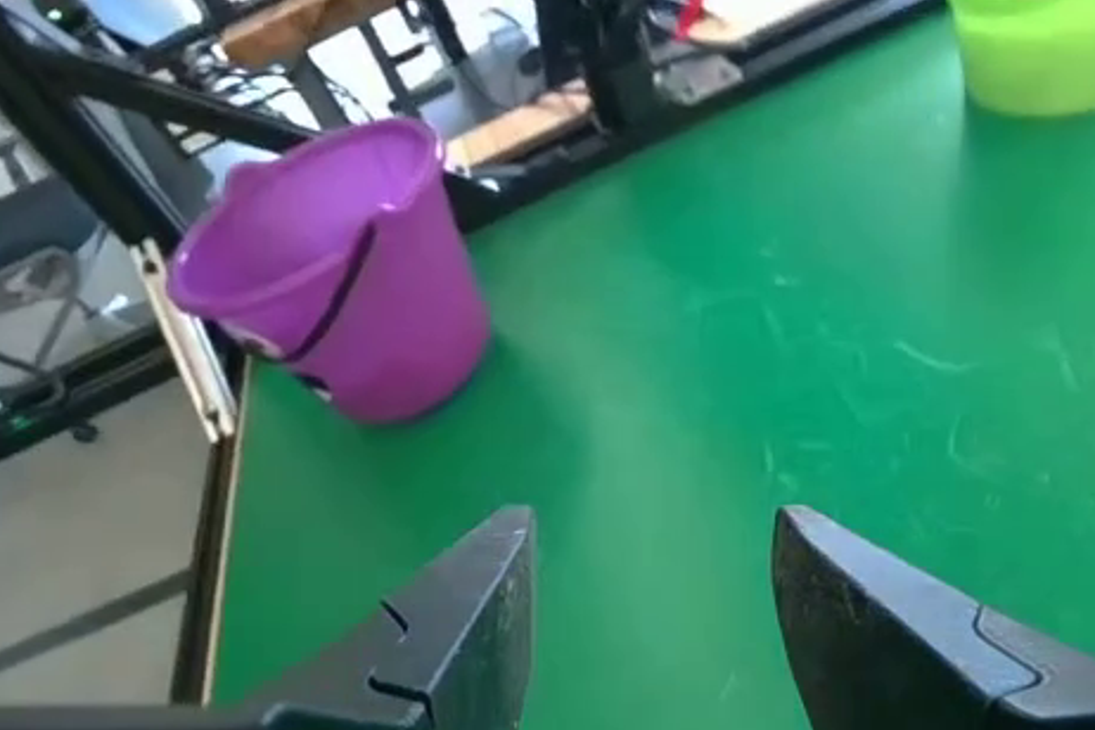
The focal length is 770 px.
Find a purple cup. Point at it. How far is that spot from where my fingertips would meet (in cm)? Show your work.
Where the fingertips would meet: at (677, 553), depth ≈ 10.9 cm
Purple cup: at (333, 278), depth ≈ 36.9 cm
Ahead = object depth − fingertip depth = 36.9 − 10.9 = 26.0 cm
Right of the fingertips ≈ -14.0 cm
Down from the fingertips ≈ -8.8 cm
Distance = √(ahead² + right² + down²) = √(26.0² + (-14.0)² + (-8.8)²) = 30.8 cm
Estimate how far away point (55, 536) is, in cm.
217.8
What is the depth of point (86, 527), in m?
2.161
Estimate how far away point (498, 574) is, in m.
0.082
